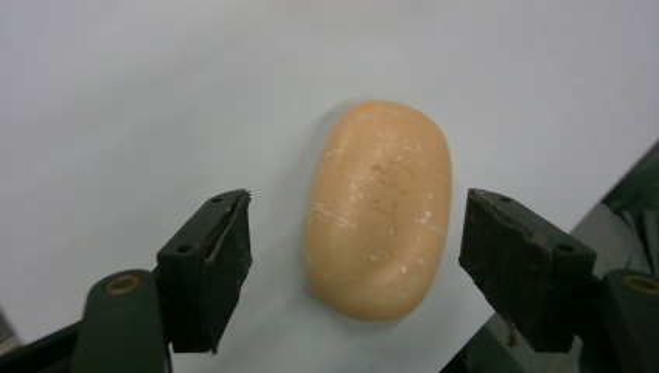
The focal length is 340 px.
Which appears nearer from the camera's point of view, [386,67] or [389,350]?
[389,350]

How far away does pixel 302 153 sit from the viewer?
0.504 ft

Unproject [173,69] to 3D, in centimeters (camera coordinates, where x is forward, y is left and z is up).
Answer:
(15.5, 7.2, 5.4)

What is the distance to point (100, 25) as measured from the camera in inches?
6.09

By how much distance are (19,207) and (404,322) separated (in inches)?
6.53

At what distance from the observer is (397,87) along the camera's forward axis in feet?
0.543

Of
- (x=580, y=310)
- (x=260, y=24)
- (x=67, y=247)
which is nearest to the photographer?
(x=580, y=310)

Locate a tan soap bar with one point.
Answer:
(376,210)

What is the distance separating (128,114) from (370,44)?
119mm

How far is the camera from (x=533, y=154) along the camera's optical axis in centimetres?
16.5

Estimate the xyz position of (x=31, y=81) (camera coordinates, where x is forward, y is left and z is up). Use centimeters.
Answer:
(14.6, 13.0, 4.6)

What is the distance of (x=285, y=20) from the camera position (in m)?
0.166

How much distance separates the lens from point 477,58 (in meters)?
0.175

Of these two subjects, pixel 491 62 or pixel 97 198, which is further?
pixel 491 62

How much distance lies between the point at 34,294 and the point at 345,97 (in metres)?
0.152

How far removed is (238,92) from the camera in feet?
0.513

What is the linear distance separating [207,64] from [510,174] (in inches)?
6.05

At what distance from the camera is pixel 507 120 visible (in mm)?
168
